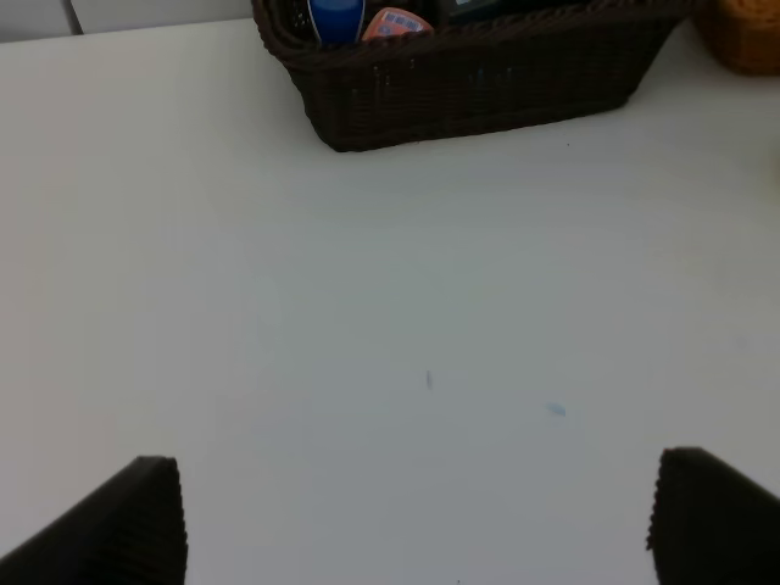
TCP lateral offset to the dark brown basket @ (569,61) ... Right by 4.2 inches.
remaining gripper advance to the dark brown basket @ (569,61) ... 15.0 inches.
